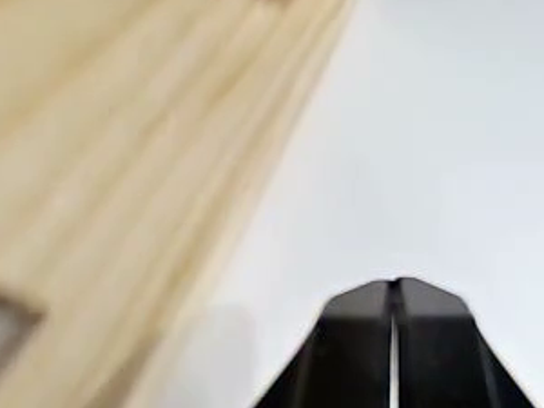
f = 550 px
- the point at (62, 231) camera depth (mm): 127
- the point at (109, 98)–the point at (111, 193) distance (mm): 27
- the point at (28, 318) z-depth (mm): 115
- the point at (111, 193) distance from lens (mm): 135
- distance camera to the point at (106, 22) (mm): 163
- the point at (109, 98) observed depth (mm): 150
